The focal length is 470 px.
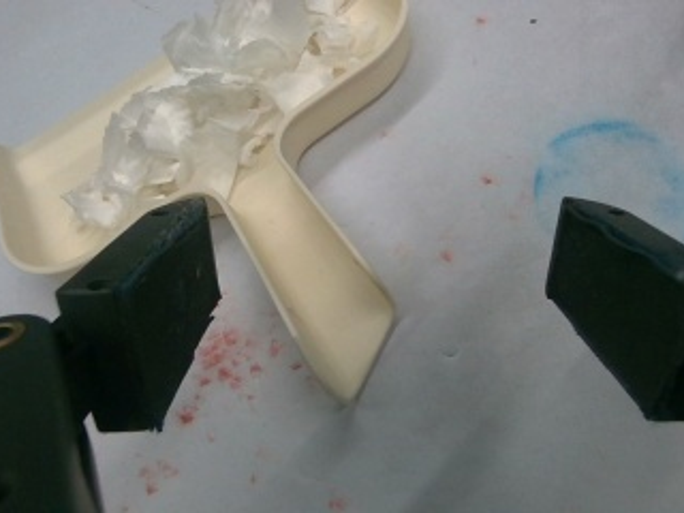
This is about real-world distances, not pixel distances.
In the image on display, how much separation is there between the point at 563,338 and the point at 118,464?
136 millimetres

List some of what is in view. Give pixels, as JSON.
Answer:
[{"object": "blue ring stain", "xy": [620, 176]}]

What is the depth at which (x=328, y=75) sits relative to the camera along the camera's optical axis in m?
0.18

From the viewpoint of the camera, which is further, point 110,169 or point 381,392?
point 110,169

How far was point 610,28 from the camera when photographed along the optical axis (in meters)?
0.16

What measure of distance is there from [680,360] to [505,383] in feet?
0.18

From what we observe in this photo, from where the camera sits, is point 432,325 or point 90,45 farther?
point 90,45

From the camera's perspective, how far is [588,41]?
158 mm

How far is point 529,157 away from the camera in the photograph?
0.15 meters

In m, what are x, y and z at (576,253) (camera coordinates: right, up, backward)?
(0.047, 0.001, -0.091)

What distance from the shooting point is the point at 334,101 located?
0.535 feet

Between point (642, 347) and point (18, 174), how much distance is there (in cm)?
24.5

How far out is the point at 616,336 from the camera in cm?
8.2

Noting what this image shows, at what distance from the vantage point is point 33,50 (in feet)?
0.84

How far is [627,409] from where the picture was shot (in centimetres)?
11.1

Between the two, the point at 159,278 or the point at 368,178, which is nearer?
the point at 159,278

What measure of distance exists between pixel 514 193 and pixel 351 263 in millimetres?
55

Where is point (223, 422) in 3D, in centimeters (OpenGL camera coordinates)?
(-3.5, -4.9, -13.9)
